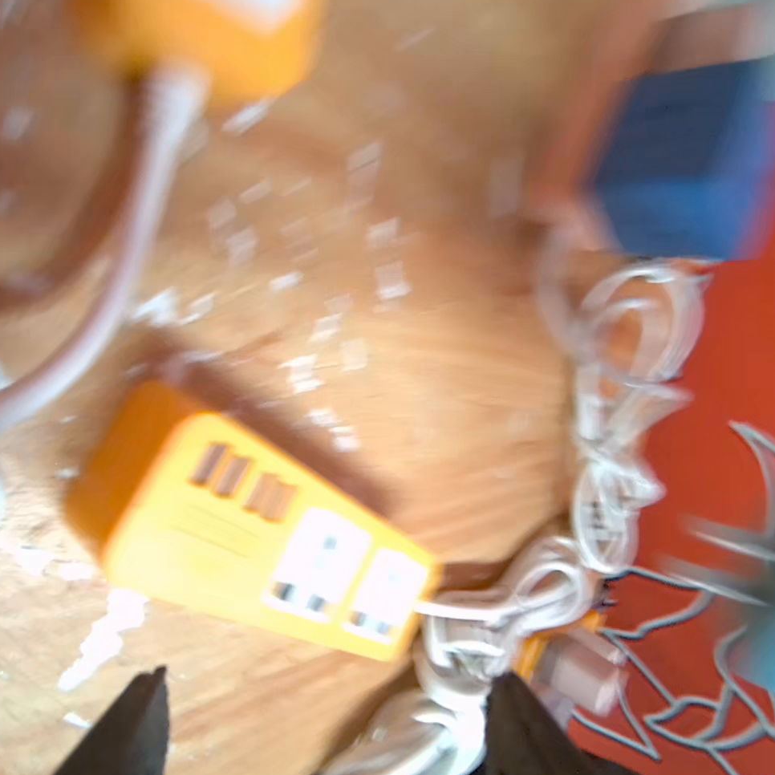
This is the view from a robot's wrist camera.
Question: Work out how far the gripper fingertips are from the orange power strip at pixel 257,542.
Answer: The orange power strip at pixel 257,542 is located 7.7 cm from the end effector's fingertips.

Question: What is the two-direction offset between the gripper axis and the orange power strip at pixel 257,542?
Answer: Aligning the claw with the orange power strip at pixel 257,542 in the gripper frame takes 1.9 cm left and 2.8 cm down.

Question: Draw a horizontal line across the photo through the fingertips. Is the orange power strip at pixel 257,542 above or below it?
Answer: The orange power strip at pixel 257,542 appears above the fingertips in the photo.

